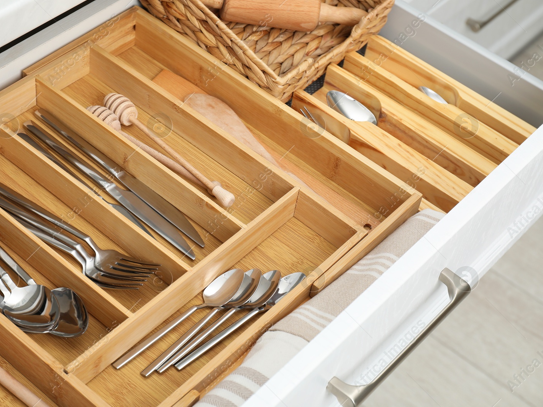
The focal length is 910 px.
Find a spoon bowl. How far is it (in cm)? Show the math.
Pixel: (349, 107)
Edges: (326, 94), (376, 122)
Apparent size = √((376 − 326)² + (122 − 94)²) = 57 px
Physical size ≈ 5.8 cm
Distance from the camera = focal length × physical size ÷ apparent size = 910 × 5.8 ÷ 57 = 92.6 cm
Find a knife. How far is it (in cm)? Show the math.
Pixel: (119, 194)
Edges: (23, 123), (194, 255)
Apparent size = √((194 − 23)² + (255 − 123)²) = 216 px
Physical size ≈ 19.2 cm
Distance from the camera = focal length × physical size ÷ apparent size = 910 × 19.2 ÷ 216 = 80.9 cm
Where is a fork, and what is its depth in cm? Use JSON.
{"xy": [77, 233], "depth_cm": 78.1}
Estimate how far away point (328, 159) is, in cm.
85.3
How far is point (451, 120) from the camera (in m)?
0.894
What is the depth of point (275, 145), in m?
0.890
